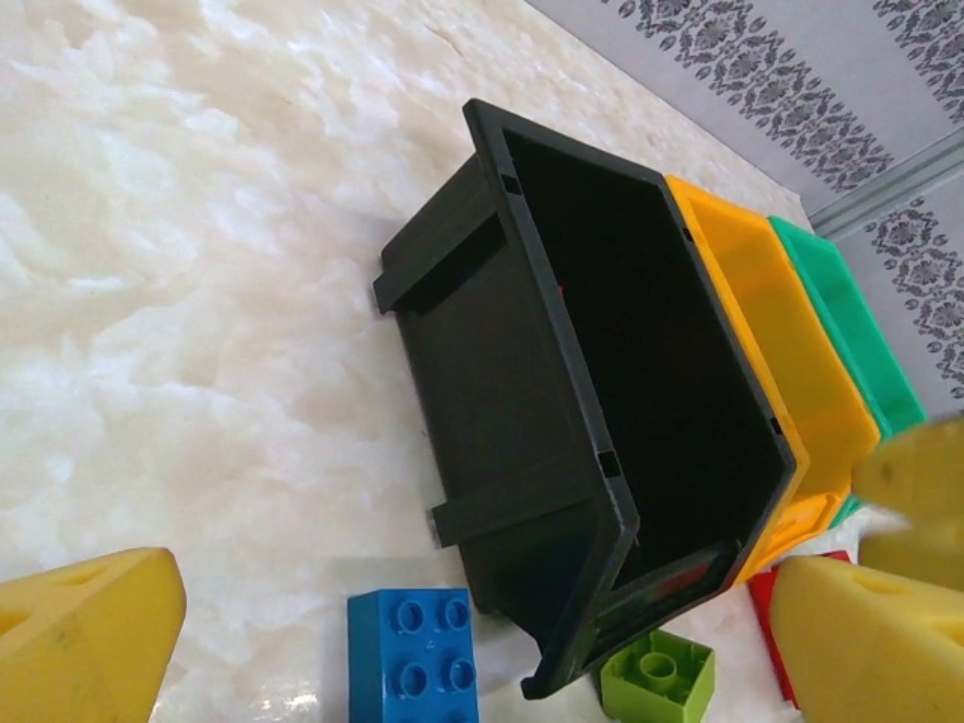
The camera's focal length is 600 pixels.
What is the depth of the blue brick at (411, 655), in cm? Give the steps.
Actual span ≈ 3.6 cm
Opposite edges: (348, 655), (473, 655)
Apparent span = 473 − 348 = 125 px
Depth = focal length × actual span ÷ apparent span = 600 × 3.6 ÷ 125 = 17.3 cm
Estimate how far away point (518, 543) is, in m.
0.180
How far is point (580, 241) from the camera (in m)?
0.280
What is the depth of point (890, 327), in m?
0.743
